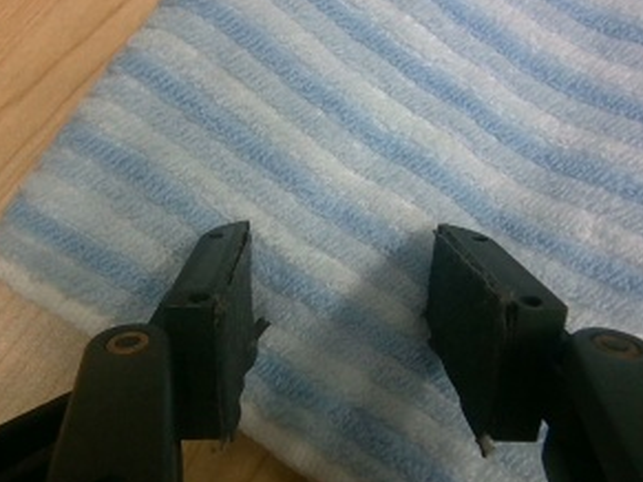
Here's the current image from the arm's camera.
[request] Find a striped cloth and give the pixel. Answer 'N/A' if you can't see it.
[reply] x=449, y=149
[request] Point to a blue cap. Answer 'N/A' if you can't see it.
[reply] N/A
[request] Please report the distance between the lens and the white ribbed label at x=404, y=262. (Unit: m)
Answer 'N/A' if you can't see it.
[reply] N/A
